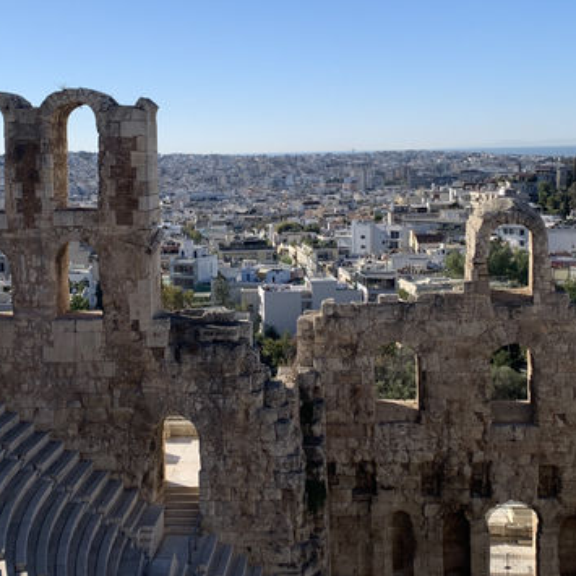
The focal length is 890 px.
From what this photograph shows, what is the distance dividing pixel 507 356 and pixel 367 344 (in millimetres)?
25580

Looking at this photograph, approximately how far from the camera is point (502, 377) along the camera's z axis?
112 feet

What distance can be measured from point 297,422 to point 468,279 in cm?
449

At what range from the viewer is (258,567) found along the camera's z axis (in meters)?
16.5

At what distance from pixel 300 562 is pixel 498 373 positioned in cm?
1927

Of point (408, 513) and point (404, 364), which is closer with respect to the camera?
point (408, 513)

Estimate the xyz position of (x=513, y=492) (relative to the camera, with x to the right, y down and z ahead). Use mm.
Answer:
(4512, 4074, 18771)

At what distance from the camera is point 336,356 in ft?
59.7

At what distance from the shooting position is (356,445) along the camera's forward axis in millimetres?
18591

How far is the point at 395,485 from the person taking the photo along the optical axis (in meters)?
18.8

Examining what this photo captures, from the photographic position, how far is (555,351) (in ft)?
59.9

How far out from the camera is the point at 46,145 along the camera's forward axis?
16.0 m

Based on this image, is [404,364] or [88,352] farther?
[404,364]

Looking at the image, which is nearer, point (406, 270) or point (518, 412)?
point (518, 412)

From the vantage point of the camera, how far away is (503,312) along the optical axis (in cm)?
1813

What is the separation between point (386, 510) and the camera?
18801 mm

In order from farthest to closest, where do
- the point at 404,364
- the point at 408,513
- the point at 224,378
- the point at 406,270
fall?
the point at 406,270 > the point at 404,364 > the point at 408,513 > the point at 224,378

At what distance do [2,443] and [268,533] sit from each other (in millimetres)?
4949

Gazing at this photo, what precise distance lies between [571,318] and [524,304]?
0.93 metres

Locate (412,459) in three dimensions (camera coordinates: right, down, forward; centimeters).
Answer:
(251, 345, 1870)

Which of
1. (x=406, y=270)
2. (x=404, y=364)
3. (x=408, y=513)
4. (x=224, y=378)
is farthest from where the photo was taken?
(x=406, y=270)

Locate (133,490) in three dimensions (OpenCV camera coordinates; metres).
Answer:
(-2.85, 3.72, 16.76)

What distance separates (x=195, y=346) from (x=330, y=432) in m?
3.97
